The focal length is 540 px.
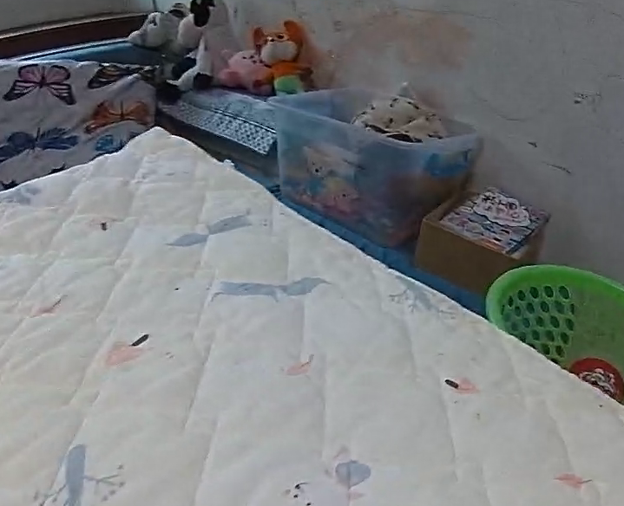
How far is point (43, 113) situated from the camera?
1.361 metres

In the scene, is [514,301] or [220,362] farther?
[514,301]

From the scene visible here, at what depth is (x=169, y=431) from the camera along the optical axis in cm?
27.2

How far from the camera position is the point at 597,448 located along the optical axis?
0.954ft

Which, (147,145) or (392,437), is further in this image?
(147,145)

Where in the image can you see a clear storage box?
(371, 165)

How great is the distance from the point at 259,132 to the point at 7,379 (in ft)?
3.862

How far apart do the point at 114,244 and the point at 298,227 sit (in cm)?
16.8

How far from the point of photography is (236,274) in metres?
0.421

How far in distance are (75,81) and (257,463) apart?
4.882 feet

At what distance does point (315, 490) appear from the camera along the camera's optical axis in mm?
248

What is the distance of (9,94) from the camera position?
1303mm

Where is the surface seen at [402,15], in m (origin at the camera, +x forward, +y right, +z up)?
(1.255, 0.229, 0.616)

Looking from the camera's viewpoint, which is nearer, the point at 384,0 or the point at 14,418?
the point at 14,418

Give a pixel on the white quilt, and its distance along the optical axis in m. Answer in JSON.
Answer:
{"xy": [197, 398], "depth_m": 0.297}

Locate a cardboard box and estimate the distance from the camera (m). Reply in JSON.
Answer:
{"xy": [483, 225], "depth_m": 1.099}

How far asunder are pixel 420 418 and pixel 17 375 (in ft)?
0.834

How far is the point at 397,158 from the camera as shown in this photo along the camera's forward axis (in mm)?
1052

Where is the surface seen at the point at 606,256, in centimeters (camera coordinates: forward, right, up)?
(104.2, 63.6, 2.4)

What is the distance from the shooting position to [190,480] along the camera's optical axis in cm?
24.5
